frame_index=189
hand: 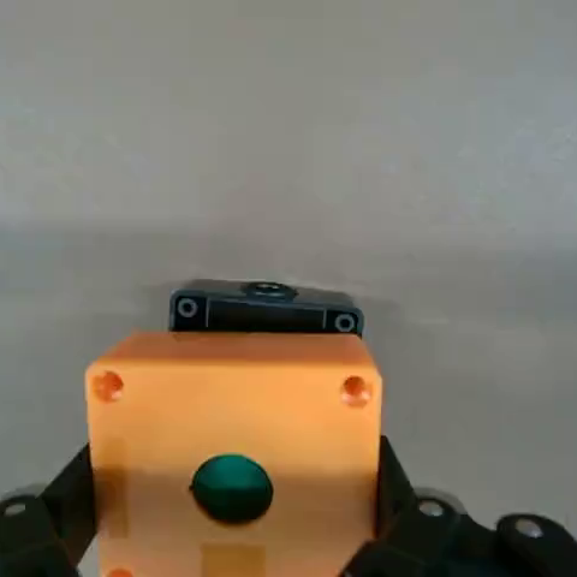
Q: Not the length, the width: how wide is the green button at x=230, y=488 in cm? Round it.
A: 2 centimeters wide.
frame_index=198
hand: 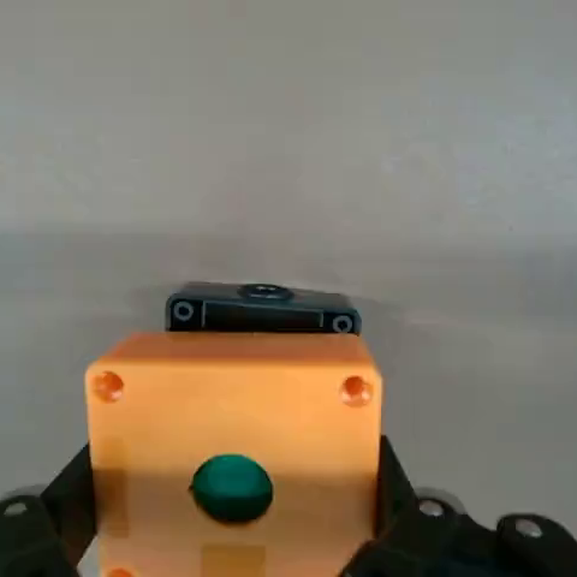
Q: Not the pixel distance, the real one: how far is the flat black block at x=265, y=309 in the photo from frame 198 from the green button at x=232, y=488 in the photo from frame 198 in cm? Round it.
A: 6 centimeters
